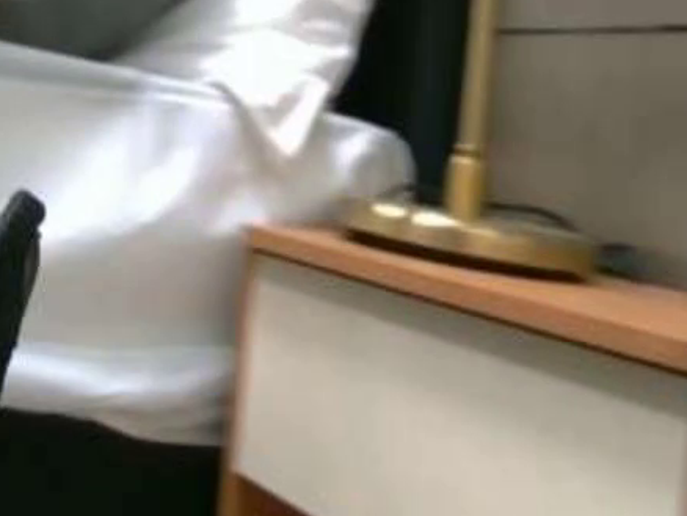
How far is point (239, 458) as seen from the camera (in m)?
0.670

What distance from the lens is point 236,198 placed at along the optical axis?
0.669 meters

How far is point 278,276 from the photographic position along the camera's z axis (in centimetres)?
62.8

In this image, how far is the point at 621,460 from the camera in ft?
1.437

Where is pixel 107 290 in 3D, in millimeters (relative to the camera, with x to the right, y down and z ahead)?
(-184, 19, 588)

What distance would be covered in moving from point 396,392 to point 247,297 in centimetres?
16.9

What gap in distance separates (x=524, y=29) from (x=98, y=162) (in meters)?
0.462

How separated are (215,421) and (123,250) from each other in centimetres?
16.2

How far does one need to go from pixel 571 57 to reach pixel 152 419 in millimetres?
487

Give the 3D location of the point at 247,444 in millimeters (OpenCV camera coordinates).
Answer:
(-84, 121, 662)

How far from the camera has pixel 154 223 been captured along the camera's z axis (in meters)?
0.612

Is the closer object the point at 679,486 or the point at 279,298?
the point at 679,486

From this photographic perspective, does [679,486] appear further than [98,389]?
No

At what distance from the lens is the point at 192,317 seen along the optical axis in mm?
648

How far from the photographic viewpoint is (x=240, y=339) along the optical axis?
66.2 centimetres

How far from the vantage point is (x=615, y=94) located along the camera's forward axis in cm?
75.0

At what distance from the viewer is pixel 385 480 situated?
55.6cm

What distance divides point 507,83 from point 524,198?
3.78 inches

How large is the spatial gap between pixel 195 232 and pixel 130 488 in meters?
0.180

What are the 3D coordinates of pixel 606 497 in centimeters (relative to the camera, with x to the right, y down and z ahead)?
(15.0, 10.3, 44.5)
